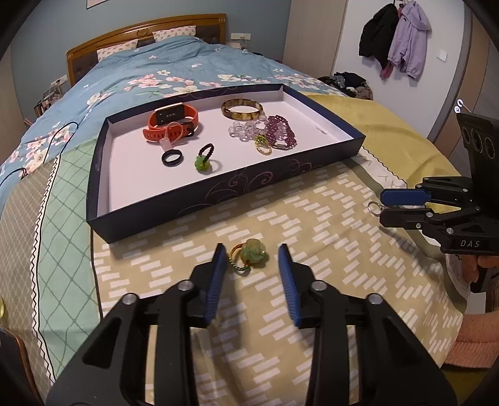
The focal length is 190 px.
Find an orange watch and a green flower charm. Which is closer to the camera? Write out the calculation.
Orange watch: pixel (182, 116), depth ~ 23.3 cm
Green flower charm: pixel (253, 248), depth ~ 12.4 cm
Comparison: 12.4 < 23.3
Closer to the camera: green flower charm
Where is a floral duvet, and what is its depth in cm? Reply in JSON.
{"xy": [236, 66], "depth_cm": 86.0}
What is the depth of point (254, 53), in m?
1.91
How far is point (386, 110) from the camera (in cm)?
41.5
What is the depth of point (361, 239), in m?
0.15
